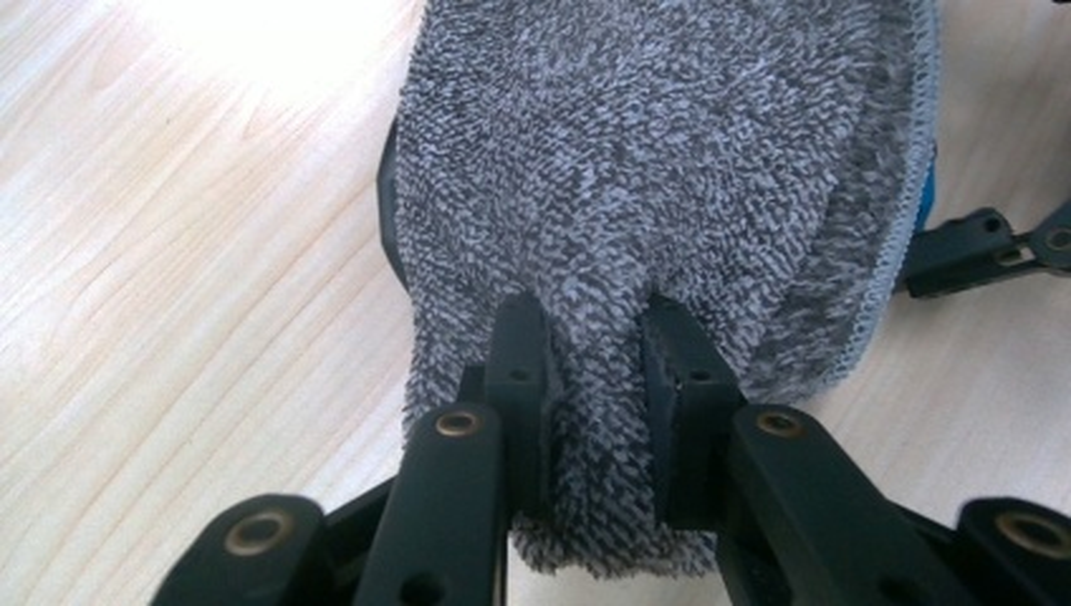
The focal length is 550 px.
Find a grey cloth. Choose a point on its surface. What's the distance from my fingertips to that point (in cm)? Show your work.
Where the fingertips would meet: at (585, 334), depth ≈ 11.2 cm
Grey cloth: at (658, 165), depth ≈ 11.7 cm
Forward = object depth − fingertip depth = 11.7 − 11.2 = 0.5 cm
Right of the fingertips ≈ 1.6 cm
Down from the fingertips ≈ -3.6 cm
Distance = √(forward² + right² + down²) = √(0.5² + 1.6² + (-3.6)²) = 4.0 cm
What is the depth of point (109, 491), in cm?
16.3
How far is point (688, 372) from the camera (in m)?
0.076
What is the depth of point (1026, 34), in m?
0.173
